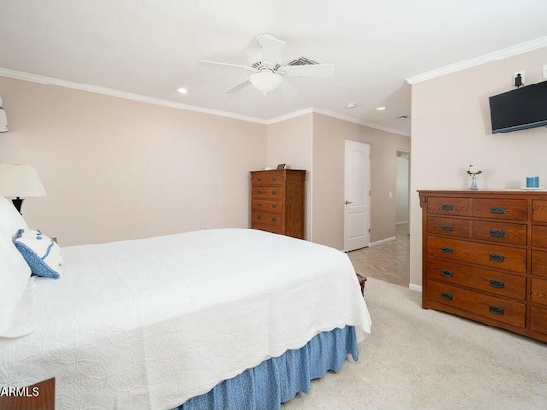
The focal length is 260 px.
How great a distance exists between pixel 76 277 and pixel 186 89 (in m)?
2.85

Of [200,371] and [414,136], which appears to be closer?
[200,371]

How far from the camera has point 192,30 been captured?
2155 mm

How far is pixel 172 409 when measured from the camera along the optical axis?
1.07 m

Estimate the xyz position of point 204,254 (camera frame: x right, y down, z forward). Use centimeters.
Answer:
(-47, 34, 178)

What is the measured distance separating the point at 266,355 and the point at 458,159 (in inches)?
108

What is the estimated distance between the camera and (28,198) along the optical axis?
9.90 ft

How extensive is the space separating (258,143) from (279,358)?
4.09m

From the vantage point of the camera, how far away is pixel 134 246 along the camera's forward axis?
6.87ft

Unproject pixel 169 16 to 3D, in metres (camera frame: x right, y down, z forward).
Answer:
(-0.78, -1.42, 1.99)

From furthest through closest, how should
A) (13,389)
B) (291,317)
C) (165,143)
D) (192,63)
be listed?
(165,143), (192,63), (291,317), (13,389)

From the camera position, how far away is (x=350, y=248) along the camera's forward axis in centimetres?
498

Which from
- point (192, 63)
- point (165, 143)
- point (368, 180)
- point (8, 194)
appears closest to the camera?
point (8, 194)

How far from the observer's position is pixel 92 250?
1.95m

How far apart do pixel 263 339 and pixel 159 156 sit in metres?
3.32

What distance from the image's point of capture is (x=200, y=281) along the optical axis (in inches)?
49.8

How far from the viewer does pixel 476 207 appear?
7.37ft

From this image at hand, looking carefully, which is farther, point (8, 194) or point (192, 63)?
point (192, 63)

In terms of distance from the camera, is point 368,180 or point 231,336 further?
point 368,180

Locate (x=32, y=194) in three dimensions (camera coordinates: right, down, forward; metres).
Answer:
(-1.98, -0.09, 2.17)

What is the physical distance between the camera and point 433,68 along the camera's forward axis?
281 centimetres

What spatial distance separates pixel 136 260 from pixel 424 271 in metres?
2.55

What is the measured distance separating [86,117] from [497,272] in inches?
183
